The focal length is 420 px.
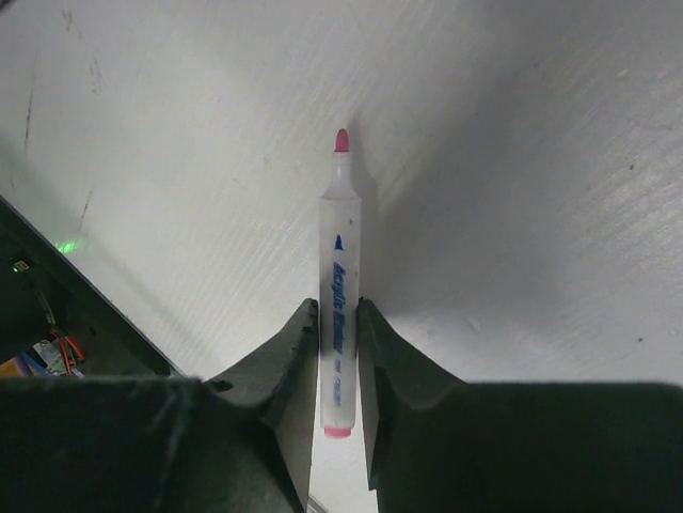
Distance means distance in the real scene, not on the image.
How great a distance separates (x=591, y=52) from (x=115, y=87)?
15.6cm

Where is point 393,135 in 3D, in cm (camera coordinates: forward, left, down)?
(11.9, -1.4, -3.6)

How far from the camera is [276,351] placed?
9.6cm

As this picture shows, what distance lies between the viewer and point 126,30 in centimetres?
14.2

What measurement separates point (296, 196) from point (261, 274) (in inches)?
1.57

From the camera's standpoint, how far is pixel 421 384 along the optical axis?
76 mm

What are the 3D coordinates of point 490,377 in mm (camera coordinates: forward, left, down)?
(142, -50, 41)

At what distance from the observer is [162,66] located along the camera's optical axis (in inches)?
5.60

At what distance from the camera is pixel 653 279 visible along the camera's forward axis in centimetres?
10.7

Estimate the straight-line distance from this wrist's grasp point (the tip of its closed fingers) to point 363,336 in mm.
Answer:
32

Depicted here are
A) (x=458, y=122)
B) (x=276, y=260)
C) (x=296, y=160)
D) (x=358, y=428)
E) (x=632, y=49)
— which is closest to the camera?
(x=632, y=49)

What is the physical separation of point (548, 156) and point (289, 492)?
0.097m

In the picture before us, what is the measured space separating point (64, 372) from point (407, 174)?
29.3 centimetres

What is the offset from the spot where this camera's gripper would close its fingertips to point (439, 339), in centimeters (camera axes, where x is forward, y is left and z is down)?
(-0.6, -3.5, 1.0)

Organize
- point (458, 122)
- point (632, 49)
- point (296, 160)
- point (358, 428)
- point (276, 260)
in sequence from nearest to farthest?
point (632, 49) → point (458, 122) → point (296, 160) → point (276, 260) → point (358, 428)

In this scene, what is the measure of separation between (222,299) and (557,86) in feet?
0.483

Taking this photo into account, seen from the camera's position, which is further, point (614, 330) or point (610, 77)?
point (614, 330)

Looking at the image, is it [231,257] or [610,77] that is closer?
[610,77]

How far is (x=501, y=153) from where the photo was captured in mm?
109

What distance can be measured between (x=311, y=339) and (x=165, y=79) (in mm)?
105

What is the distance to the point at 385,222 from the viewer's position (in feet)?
0.435

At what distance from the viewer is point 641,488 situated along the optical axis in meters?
0.030

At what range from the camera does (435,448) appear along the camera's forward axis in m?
0.046

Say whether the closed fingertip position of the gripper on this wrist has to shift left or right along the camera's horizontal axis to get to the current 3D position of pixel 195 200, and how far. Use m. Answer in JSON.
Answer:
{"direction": "left", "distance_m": 0.057}

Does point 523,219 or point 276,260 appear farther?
point 276,260

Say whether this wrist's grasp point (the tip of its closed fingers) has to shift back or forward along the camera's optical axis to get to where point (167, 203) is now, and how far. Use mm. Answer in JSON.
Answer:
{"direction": "forward", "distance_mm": 22}

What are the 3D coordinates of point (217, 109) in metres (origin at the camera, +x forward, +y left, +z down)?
(0.140, 0.043, -0.051)
